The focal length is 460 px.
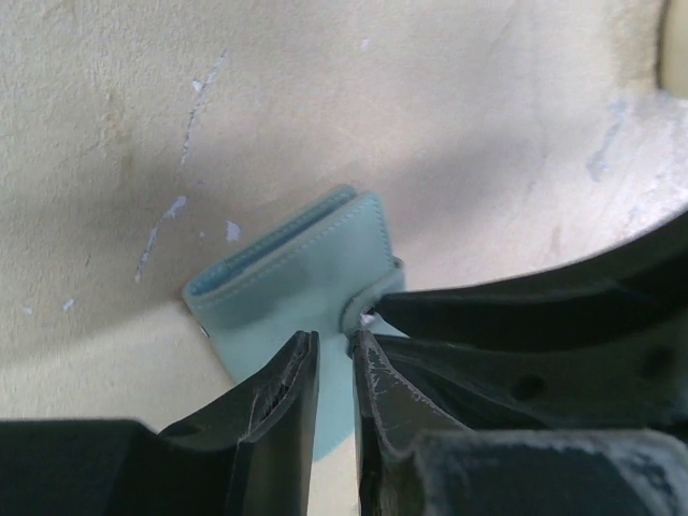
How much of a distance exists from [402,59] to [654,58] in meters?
0.24

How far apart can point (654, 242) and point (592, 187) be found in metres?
0.23

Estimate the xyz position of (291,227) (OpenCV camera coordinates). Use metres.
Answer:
(-0.019, -0.011, 0.170)

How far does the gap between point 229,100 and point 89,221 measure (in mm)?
54

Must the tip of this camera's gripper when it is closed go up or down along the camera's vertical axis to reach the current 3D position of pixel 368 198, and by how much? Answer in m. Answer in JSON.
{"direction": "up", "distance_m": 0.048}

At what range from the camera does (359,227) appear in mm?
172

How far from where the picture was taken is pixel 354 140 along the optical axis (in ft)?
0.58

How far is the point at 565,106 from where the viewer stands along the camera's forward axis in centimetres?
26.3

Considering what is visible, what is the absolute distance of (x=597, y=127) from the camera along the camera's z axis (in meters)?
0.29

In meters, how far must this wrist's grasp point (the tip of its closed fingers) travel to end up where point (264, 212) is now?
0.05

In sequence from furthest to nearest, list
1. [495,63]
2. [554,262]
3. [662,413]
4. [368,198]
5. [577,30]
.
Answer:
[554,262] → [577,30] → [495,63] → [368,198] → [662,413]

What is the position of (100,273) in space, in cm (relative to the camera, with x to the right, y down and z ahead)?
(-7.1, 0.5, 13.7)

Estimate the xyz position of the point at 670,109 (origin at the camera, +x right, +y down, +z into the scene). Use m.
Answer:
(0.264, -0.120, 0.362)

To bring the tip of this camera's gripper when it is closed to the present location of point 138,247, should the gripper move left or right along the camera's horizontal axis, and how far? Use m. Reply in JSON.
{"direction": "left", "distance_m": 0.060}

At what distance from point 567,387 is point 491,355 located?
0.03 meters

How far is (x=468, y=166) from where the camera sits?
227 millimetres

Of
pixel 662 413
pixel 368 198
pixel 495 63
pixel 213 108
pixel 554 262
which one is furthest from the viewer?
pixel 554 262

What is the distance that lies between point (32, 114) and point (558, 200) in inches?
11.17

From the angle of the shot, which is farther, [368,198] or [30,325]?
[368,198]

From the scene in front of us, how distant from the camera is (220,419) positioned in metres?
0.08

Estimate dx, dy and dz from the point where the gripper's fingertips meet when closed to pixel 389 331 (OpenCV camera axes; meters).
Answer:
(0.022, 0.005, 0.045)

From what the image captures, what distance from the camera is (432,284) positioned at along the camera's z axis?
0.801ft

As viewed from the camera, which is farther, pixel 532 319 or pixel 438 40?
pixel 438 40

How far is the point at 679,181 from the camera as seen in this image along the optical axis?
44.4 cm

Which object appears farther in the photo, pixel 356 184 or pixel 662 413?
pixel 356 184

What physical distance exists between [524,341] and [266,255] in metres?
0.09

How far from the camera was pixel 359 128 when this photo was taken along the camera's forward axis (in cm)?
17.6
